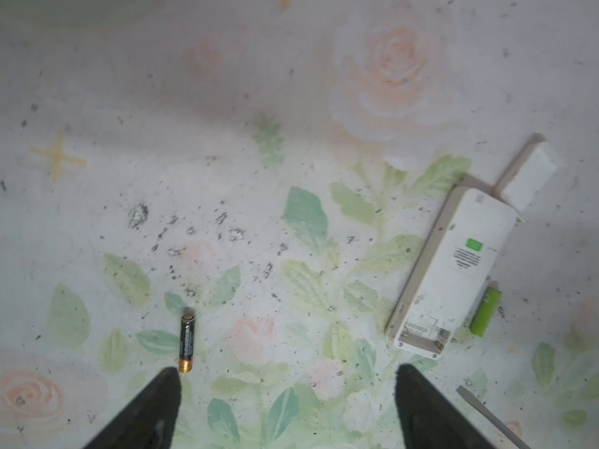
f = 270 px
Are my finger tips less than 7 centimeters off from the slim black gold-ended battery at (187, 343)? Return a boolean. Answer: false
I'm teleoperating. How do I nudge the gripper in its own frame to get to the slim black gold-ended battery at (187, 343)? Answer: left by 7.9 centimeters / down by 8.1 centimeters / forward by 9.1 centimeters
